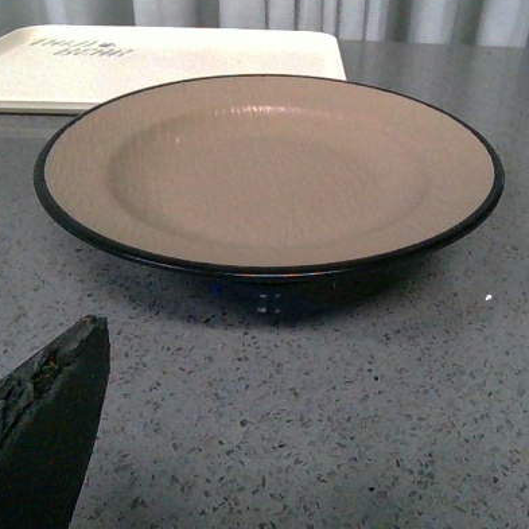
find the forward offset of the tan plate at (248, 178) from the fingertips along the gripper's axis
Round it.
19 cm or so.
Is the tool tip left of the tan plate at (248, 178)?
No
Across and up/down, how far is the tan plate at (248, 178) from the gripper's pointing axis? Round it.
Move 2 cm to the left and 6 cm down.
